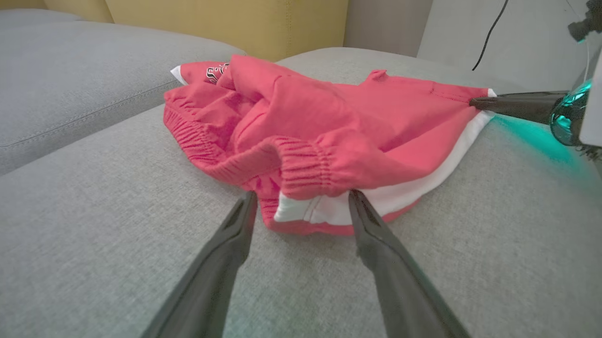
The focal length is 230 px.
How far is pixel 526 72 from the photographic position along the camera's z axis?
2.269ft

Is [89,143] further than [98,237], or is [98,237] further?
[89,143]

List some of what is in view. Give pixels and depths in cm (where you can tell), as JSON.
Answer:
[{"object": "garment", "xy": [328, 122]}, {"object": "yellow cushion", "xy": [225, 24], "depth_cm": 63.8}]

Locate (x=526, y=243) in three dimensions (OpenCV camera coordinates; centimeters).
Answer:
(15.1, 4.3, 14.7)

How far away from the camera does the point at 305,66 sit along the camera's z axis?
380mm

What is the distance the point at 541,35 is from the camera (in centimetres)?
62.9

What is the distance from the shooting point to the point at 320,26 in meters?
0.616

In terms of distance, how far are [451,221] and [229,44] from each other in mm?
666

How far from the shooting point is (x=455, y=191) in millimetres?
175

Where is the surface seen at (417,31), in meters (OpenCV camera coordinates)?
(0.377, -0.480, 0.728)

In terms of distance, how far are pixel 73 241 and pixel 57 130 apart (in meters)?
0.305

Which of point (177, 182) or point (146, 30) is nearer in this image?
point (177, 182)

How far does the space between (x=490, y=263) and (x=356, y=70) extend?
0.324 meters

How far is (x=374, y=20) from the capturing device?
701 mm

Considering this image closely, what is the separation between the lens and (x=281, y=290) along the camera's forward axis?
0.110m

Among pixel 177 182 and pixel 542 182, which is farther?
pixel 542 182

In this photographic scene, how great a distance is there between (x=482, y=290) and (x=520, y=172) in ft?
0.468

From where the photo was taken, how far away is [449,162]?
19.0 centimetres
